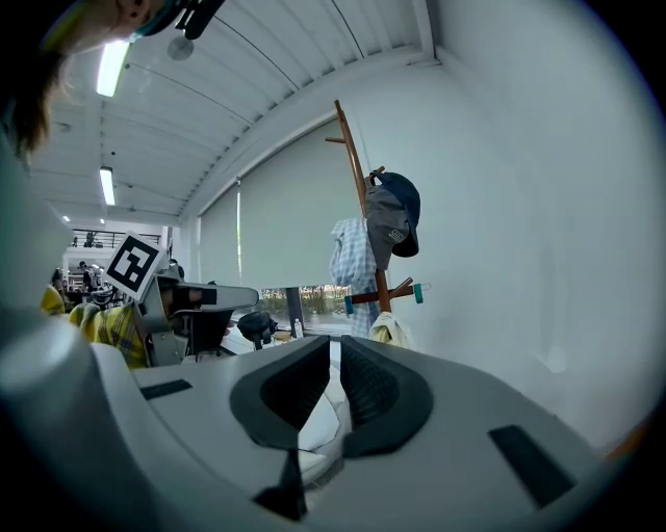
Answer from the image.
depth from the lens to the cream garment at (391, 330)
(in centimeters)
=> 34.4 cm
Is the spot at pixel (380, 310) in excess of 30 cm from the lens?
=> yes
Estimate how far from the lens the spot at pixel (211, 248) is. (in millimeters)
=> 2387 mm
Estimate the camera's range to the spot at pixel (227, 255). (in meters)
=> 2.089 m
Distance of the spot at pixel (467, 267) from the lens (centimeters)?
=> 67.4 cm
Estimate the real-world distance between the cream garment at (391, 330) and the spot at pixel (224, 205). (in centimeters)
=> 290.4 cm
